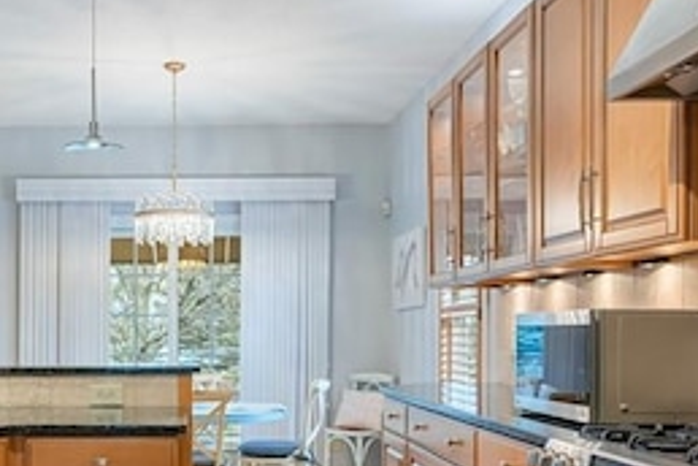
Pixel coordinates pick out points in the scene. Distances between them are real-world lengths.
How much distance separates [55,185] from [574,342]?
4.59 metres

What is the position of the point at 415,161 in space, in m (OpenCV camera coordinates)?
(0.39, -0.44, 5.98)

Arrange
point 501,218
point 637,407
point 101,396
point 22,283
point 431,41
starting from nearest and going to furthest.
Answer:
point 637,407
point 101,396
point 501,218
point 431,41
point 22,283

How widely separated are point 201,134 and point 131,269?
1126mm

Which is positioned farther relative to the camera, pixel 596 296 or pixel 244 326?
pixel 244 326

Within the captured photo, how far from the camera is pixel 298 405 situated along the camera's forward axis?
250 inches

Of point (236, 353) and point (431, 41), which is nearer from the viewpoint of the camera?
point (431, 41)

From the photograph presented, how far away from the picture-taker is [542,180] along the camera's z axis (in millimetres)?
3080

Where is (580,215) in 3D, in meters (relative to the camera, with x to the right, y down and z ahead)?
(0.65, -0.04, 2.79)

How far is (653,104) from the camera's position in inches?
97.9

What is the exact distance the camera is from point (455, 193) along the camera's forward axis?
4.07 m

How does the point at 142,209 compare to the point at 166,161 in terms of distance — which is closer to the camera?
the point at 142,209

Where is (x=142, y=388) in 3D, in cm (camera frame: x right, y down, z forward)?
(-73, 55, 300)

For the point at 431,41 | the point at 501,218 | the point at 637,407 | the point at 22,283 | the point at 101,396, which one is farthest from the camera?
the point at 22,283

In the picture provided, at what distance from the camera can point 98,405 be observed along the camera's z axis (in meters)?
2.95

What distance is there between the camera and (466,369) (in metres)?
4.93

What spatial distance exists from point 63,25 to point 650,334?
10.1 feet

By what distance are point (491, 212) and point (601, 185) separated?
93cm

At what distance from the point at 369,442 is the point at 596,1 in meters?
4.02

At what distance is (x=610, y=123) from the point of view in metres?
2.66

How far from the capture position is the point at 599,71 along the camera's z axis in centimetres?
273

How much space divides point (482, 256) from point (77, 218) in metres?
3.59

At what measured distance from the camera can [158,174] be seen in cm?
638
